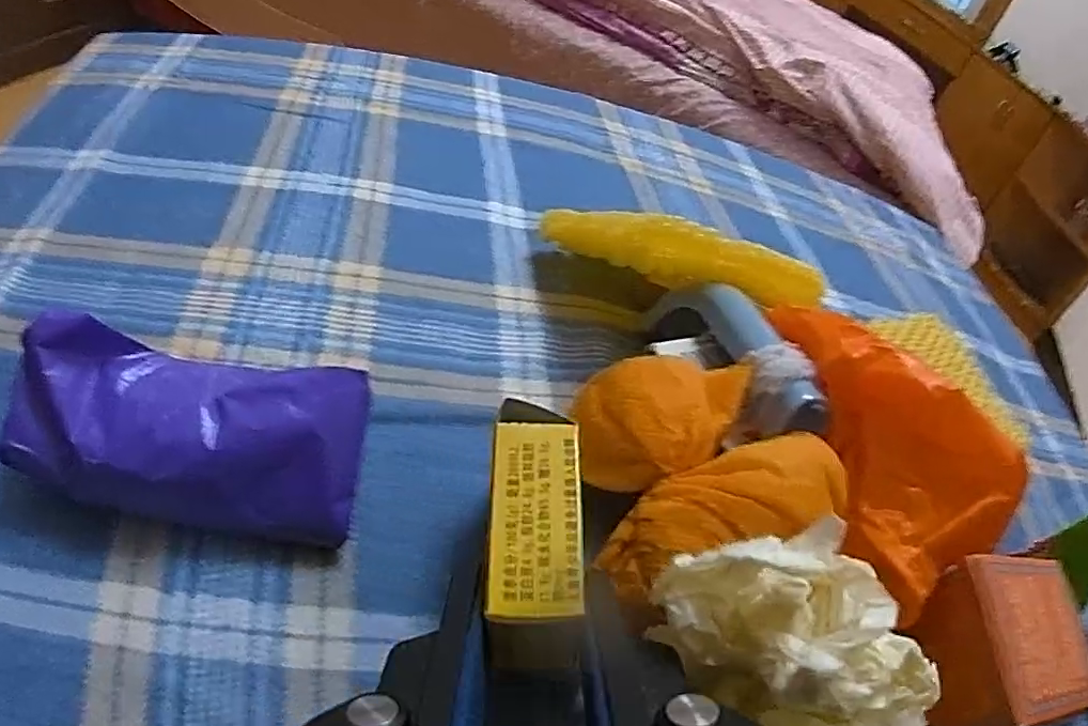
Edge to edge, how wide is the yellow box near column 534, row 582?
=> Around 0.016m.
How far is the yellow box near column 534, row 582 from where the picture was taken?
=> Around 0.102m.
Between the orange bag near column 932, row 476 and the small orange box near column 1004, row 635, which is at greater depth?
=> The orange bag.
